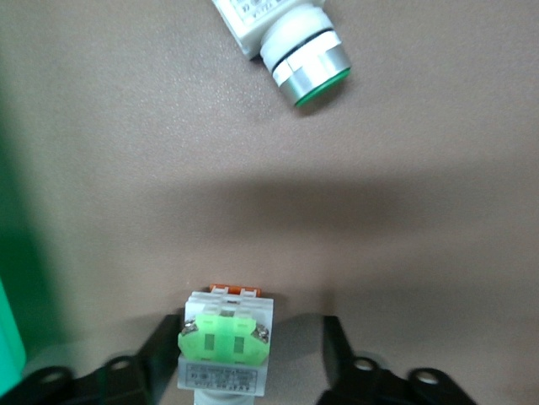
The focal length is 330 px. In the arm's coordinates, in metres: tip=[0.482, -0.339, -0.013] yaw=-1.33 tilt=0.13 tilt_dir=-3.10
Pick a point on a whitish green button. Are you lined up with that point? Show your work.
Whitish green button: pixel (223, 349)
Where the gripper would land: (251, 329)
Gap right in the picture ≈ -0.008 m
Gap up in the picture ≈ 0.012 m, after correcting for the viewing angle (in raw pixels, the point is below the landing spot)
Picture right, in the arm's axes = (cos(yaw), sin(yaw)) = (cos(-1.33), sin(-1.33)) = (0.238, -0.971)
Picture up, in the arm's axes = (-sin(yaw), cos(yaw)) = (0.971, 0.238)
Move = gap right × picture right + gap up × picture up = -0.008 × (0.238, -0.971) + 0.012 × (0.971, 0.238) = (0.010, 0.011) m
New position = tip + move = (0.482, -0.339) + (0.010, 0.011) = (0.492, -0.328) m
Distance to move = √(0.010² + 0.011²) = 0.015 m
Lined up (within 0.02 m)? 0.015 < 0.02, so yes
